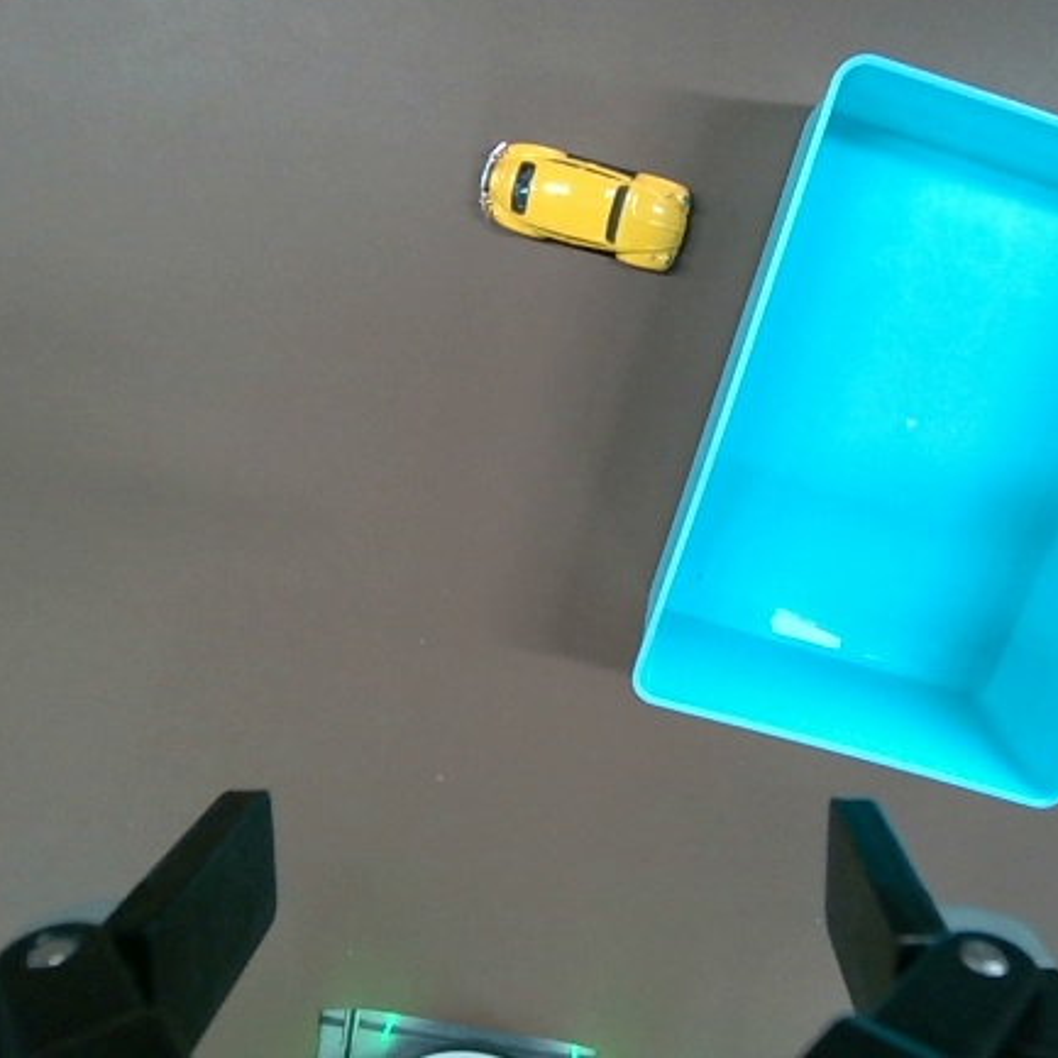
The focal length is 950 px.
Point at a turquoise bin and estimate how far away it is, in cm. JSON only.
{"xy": [1020, 323], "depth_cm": 53.1}
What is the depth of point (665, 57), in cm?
49.9
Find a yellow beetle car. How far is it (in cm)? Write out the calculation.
Position in the image: (543, 191)
Edges: (482, 175), (682, 231)
Apparent size = √((682 - 482)² + (231 - 175)²) = 208 px
True size ≈ 11.1 cm
Distance from the camera = focal length · true size / apparent size = 950 · 11.1 / 208 = 50.7 cm
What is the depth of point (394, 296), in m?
0.53
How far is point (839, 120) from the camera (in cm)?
49.8
